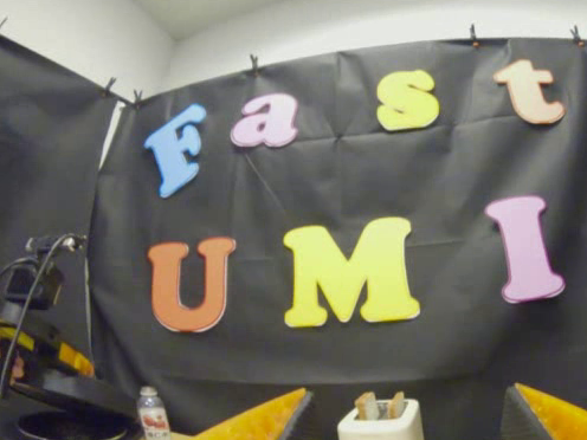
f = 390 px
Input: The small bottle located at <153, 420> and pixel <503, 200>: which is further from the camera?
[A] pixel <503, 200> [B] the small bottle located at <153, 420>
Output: [A]
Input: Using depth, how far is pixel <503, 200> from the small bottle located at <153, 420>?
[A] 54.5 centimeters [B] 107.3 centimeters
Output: [B]
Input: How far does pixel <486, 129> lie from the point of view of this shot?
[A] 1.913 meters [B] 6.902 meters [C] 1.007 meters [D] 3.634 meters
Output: [C]
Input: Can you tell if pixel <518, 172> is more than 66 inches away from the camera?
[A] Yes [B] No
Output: [B]
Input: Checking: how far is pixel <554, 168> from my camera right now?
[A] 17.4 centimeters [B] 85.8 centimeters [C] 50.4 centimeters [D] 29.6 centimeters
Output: [B]
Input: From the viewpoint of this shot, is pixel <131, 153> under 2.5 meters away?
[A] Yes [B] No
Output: [A]
